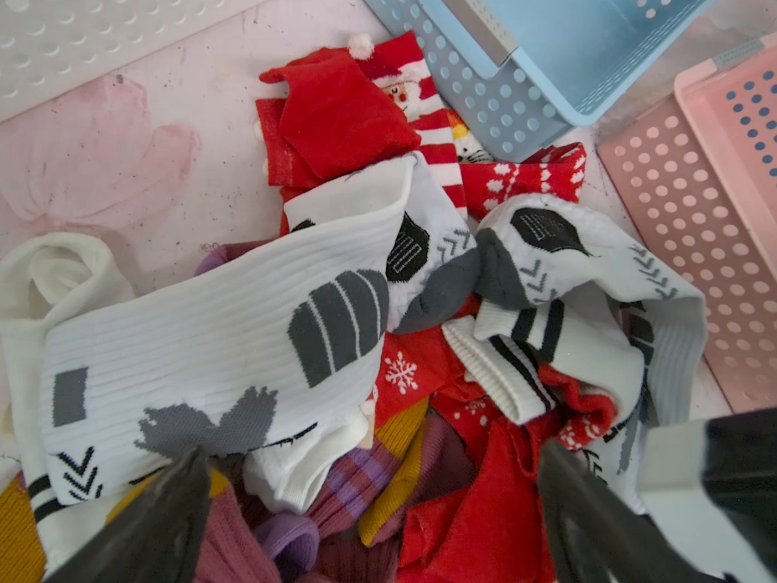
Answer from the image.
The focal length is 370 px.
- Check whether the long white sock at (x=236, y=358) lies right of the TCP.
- no
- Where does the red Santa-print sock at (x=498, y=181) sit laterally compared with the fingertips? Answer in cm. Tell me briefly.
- Something like 10 cm to the right.
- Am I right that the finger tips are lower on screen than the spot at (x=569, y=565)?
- No.
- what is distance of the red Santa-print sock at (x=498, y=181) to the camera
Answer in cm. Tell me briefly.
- Somewhere near 29 cm.
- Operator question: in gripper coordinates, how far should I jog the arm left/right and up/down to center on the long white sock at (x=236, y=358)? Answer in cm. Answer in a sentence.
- Move 6 cm to the left and 3 cm down.
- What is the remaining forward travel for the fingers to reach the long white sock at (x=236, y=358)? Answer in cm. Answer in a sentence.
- I'd say 7 cm.
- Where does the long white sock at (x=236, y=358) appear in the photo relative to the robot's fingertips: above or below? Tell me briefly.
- The long white sock at (x=236, y=358) appears above the robot's fingertips in the photo.
